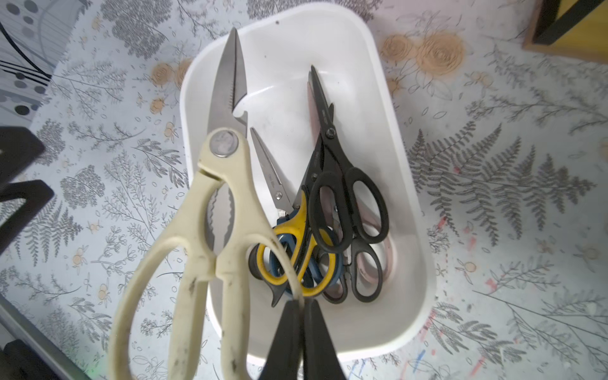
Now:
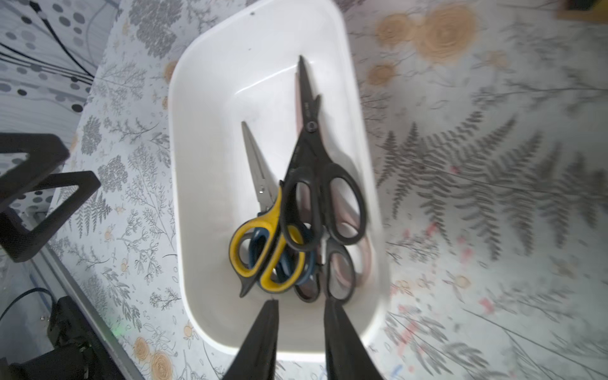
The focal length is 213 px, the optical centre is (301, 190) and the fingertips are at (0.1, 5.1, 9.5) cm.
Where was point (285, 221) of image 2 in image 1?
[315, 224]
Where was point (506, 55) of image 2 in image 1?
[490, 76]
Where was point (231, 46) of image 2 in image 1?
[248, 51]
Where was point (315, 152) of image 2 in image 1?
[336, 157]
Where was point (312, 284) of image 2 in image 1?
[337, 285]
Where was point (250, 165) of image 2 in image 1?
[264, 172]
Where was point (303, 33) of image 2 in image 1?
[319, 44]
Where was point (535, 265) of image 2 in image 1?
[525, 246]
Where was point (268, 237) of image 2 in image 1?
[295, 243]
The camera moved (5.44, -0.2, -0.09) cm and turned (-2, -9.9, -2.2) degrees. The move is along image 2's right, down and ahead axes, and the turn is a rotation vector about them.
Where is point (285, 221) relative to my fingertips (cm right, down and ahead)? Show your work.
Match in image 1: (315, 224)
Lens distortion: small
Corrected for the turn = (315, 224) rotated by (2, 9.9, 2.2) degrees = (351, 218)
Parallax in x = 351 - 285 = 66 px
Pixels from centre = 351 - 301 = 50 px
Depth = (focal length × move right - pixels from centre × move ahead) / parallax = (213 × 5.44 - 50 × (-0.09)) / 66 = (1158.72 - (-4.5)) / 66 = 1163.22 / 66 = 17.6 cm
Right of the camera ≈ -1.3 cm
Down from the camera ≈ 2.4 cm
From the fingertips = (right, down, depth) - fingertips = (-1.3, 2.4, 17.6) - (0.1, 5.1, 9.5) = (-1.4, -2.7, 8.1) cm
Between the fingers? no
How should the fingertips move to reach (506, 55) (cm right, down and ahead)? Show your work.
Match in image 1: (490, 76)
Lens distortion: small
Corrected for the turn = (490, 76) rotated by (2, 9.9, 2.2) degrees = (580, 51)
Parallax in x = 580 - 506 = 74 px
Pixels from centre = 580 - 301 = 279 px
Depth = (focal length × move right - pixels from centre × move ahead) / parallax = (213 × 5.44 - 279 × (-0.09)) / 74 = (1158.72 - (-25.11)) / 74 = 1183.83 / 74 = 16.0 cm
Right of the camera ≈ 15.5 cm
Down from the camera ≈ -9.4 cm
From the fingertips = (right, down, depth) - fingertips = (15.5, -9.4, 16.0) - (0.1, 5.1, 9.5) = (15.4, -14.5, 6.5) cm
Between the fingers? no
